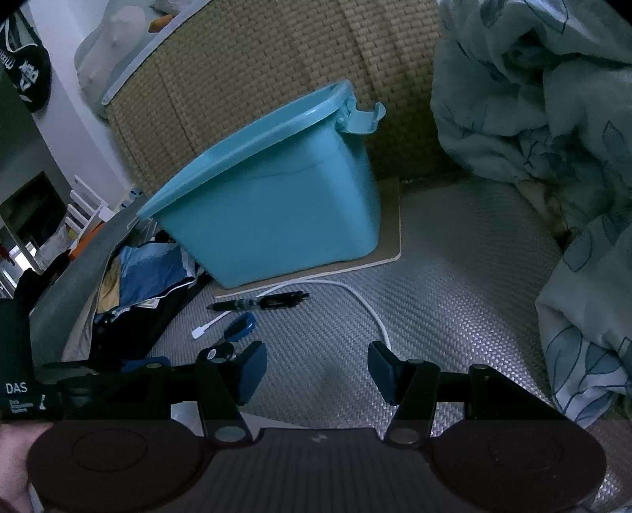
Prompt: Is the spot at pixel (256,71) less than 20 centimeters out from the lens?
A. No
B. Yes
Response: A

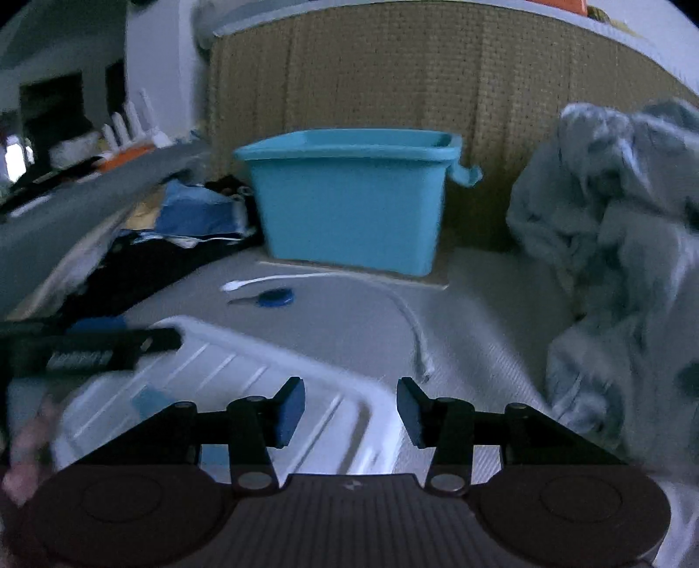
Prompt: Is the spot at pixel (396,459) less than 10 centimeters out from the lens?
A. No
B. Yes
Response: A

